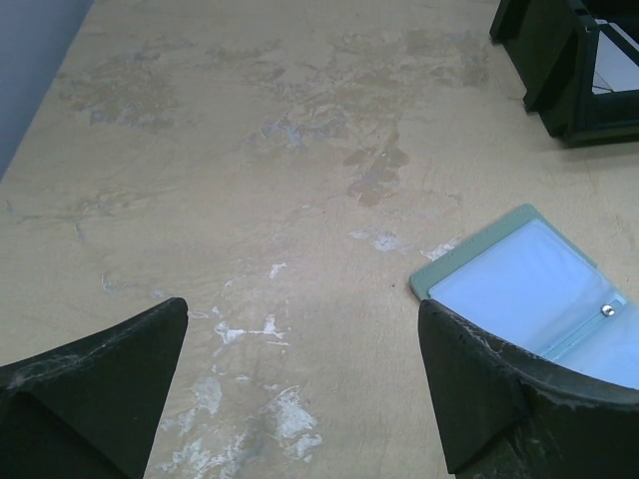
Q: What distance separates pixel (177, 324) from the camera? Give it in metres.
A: 0.133m
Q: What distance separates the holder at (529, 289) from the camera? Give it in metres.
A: 0.231m
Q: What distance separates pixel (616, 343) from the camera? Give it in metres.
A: 0.217m
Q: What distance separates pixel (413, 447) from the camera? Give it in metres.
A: 0.198m
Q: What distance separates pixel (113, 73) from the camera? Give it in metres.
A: 0.353m
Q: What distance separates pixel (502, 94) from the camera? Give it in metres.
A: 0.320m
